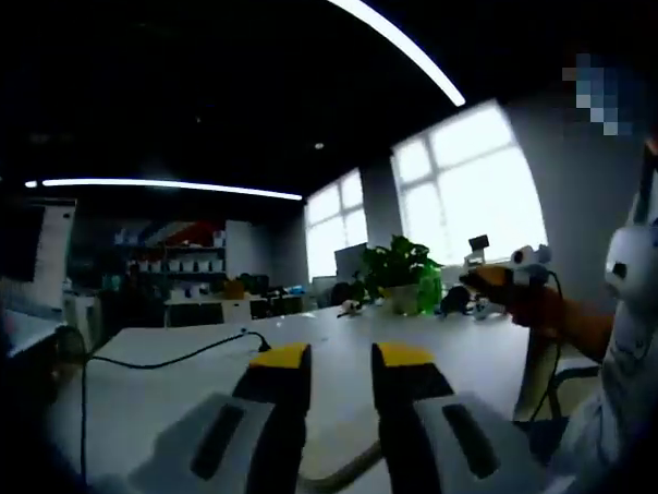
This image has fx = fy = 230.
### The white table at (x=184, y=377) is how far from the camera? Answer in a sentence.
Its depth is about 0.344m.

### Is it more than 0.6m from the camera to the surface at (x=338, y=309)?
yes

### Give the depth of the surface at (x=339, y=251) relative to the camera. Tell me briefly.
3.452m, roughly.

### Looking at this photo, what's the depth of the surface at (x=433, y=183)? Tell me briefly.
Looks like 2.566m.

### How far is the surface at (x=339, y=251) located from the white table at (x=184, y=377)? Tell me briefly.
About 3.149m apart.

### How far apart, point to point, are the surface at (x=229, y=317) and the surface at (x=316, y=361)? Answer in a sentence.
It's about 2.550m.

